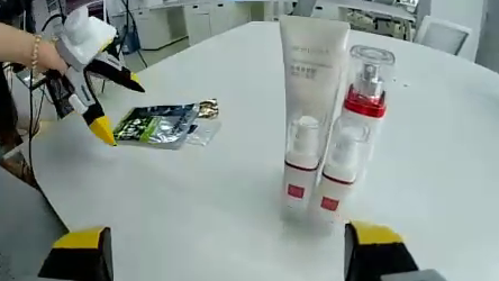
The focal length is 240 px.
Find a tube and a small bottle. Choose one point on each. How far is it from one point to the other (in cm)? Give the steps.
Tube: pixel (314, 43), depth ~ 17.5 cm
Small bottle: pixel (304, 150), depth ~ 17.2 cm
Gap across the image ~ 8.6 cm
Depth gap = 17.5 - 17.2 = 0.3 cm
Distance = sqrt(gap across the image**2 + depth gap**2) = sqrt(8.6**2 + 0.3**2) = 8.6 cm
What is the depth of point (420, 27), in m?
0.739
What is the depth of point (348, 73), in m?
0.173
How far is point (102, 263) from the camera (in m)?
0.071
